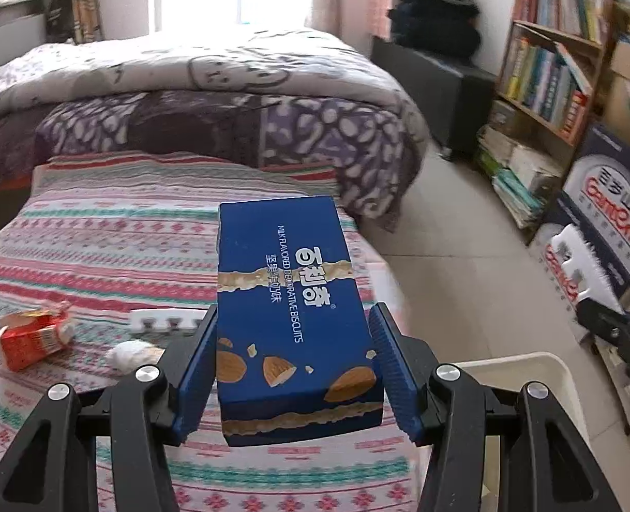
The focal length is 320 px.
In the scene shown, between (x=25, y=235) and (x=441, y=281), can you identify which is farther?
(x=441, y=281)

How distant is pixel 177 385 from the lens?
74 millimetres

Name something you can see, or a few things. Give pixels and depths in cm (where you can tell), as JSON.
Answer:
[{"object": "blue biscuit box", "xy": [292, 320], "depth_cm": 11.1}, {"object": "red carton", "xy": [29, 340]}, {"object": "striped table cloth", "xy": [108, 243], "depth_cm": 35.6}]

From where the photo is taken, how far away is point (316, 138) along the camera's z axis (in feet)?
1.768

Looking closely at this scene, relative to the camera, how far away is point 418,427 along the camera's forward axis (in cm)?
6.6

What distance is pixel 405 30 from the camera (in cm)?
136.8

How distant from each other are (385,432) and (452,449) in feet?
0.736

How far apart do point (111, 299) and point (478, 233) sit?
96.4 cm

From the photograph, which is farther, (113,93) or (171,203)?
(113,93)

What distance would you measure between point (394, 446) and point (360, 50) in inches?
102.55

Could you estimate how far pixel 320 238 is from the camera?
0.437 ft

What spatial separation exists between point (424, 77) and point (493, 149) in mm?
526

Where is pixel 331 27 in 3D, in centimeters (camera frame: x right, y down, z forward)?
(14.3, -167.2, 191.2)

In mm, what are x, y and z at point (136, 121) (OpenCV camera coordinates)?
(-339, -253, 498)

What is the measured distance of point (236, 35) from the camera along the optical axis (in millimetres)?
1002

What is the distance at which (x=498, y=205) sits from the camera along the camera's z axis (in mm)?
1044

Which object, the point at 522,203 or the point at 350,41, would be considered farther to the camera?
the point at 350,41

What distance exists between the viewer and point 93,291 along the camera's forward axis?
0.305 meters
